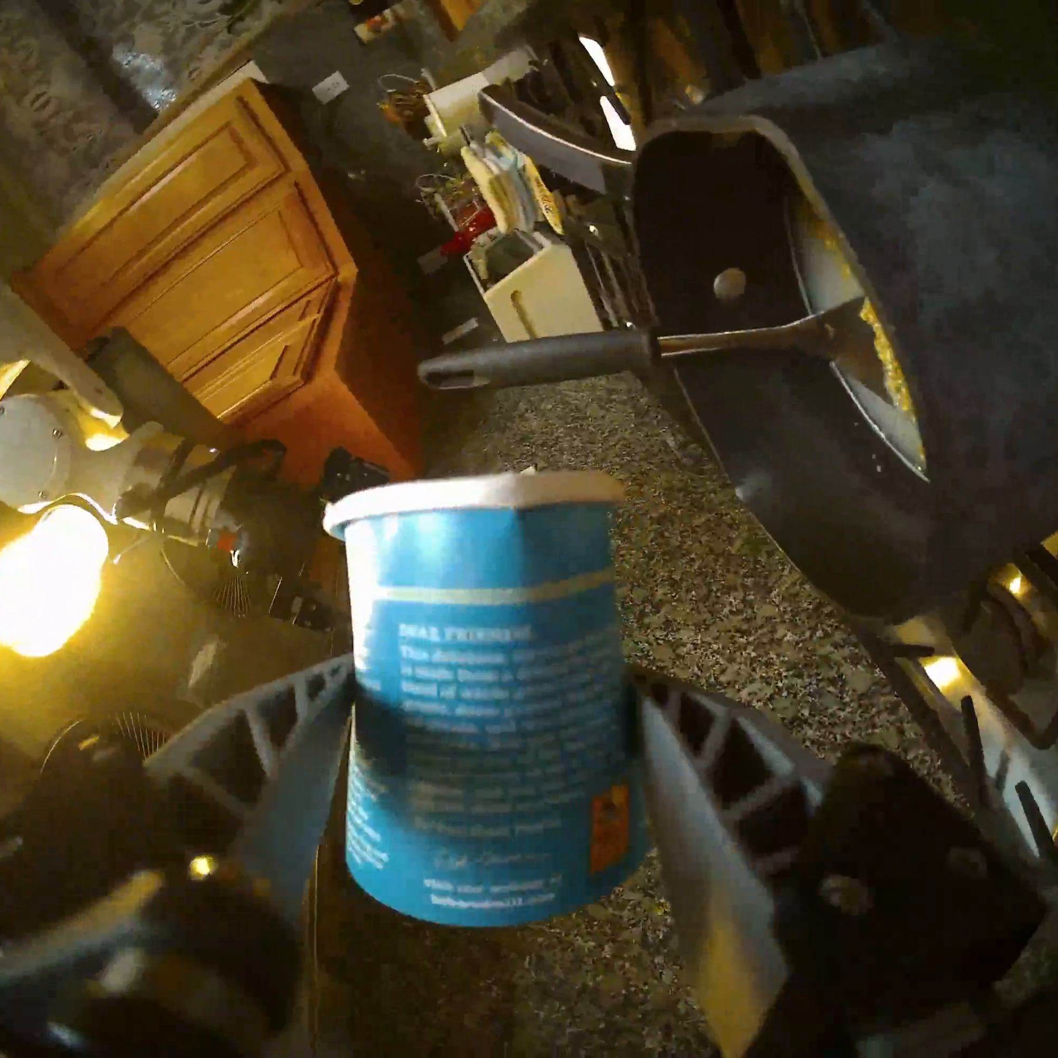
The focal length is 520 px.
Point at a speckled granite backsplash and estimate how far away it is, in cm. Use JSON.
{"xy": [716, 611], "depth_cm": 55.3}
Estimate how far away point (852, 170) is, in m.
0.071
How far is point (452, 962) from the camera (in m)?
0.438
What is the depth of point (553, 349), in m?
0.219
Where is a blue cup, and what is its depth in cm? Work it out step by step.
Location: (494, 784)
Opposite edges: (471, 478), (501, 925)
Size in the image = √((501 − 471)² + (925 − 478)²) = 448 px
Physical size ≈ 7.8 cm
Distance = focal length × physical size / size in the image = 520 × 7.8 / 448 = 9.1 cm
